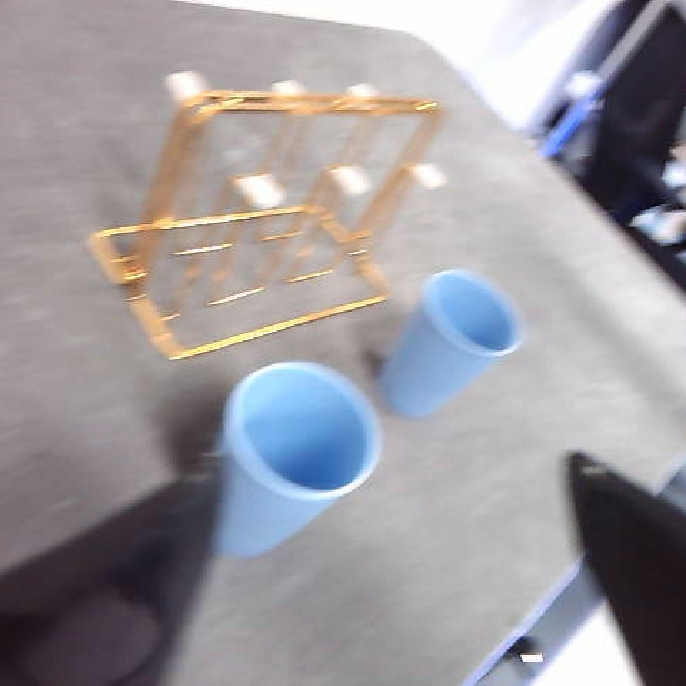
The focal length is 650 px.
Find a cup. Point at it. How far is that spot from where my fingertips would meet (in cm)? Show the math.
Where the fingertips would meet: at (396, 475), depth: about 13.3 cm
Cup: at (297, 442), depth: about 40.4 cm
Forward = object depth - fingertip depth = 40.4 - 13.3 = 27.1 cm
Right of the fingertips: about -6.1 cm
Down from the fingertips: about 3.4 cm
Distance = sqrt(forward^2 + right^2 + down^2) = sqrt(27.1^2 + (-6.1)^2 + 3.4^2) = 28.0 cm
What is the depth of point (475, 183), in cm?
85.3
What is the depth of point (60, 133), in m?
0.545
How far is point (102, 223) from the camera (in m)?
0.507
